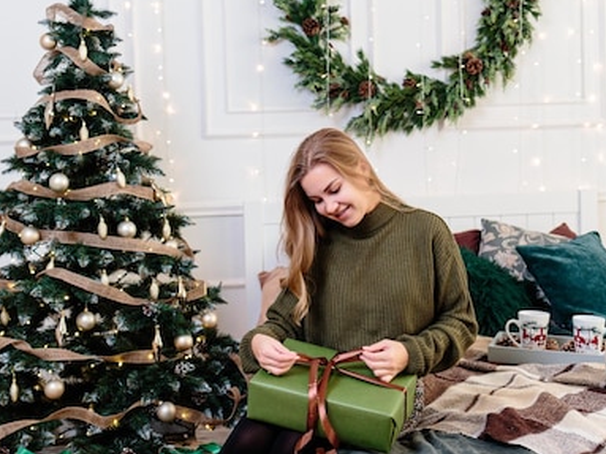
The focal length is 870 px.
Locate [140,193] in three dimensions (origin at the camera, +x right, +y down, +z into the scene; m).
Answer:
(-0.51, -0.10, 2.70)

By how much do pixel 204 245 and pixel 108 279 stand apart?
2.53 feet

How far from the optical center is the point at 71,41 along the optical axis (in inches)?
107

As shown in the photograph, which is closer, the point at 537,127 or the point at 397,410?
the point at 397,410

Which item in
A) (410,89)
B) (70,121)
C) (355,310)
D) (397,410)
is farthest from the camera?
(410,89)

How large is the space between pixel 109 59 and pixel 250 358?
1.19 m

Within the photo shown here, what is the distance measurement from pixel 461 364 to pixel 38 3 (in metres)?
2.03

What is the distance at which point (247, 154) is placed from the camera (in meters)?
3.40

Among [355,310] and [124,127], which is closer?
[355,310]

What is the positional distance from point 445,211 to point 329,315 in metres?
1.44

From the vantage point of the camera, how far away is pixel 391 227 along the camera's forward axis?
83.8 inches

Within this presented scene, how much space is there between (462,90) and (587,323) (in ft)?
3.73

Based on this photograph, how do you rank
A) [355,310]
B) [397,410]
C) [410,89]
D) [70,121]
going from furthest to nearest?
[410,89]
[70,121]
[355,310]
[397,410]

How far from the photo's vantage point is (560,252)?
10.0 feet

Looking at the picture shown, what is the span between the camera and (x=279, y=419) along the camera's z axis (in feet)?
6.17

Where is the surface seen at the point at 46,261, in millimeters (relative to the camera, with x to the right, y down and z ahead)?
(-787, 107, 2647)

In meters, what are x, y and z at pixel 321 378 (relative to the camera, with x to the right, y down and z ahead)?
(0.04, 0.32, 1.84)

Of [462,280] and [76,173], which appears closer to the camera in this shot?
[462,280]

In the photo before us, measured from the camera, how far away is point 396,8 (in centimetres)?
343

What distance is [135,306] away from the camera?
2.70 metres

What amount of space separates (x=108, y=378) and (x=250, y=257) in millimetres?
885

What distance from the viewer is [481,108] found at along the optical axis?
3.53 meters

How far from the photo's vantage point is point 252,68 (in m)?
3.37
